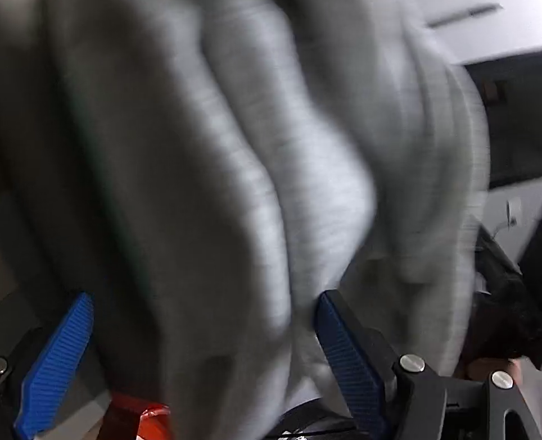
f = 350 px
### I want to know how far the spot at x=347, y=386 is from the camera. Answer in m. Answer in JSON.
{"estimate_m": 0.094}

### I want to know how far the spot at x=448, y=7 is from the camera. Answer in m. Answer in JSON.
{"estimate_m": 0.920}

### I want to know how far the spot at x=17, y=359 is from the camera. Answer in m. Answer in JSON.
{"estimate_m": 0.068}

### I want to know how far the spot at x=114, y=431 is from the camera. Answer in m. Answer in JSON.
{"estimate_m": 0.238}

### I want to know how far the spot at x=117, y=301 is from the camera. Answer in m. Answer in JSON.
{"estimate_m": 0.192}

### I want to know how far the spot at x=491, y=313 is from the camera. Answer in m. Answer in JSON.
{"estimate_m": 0.186}

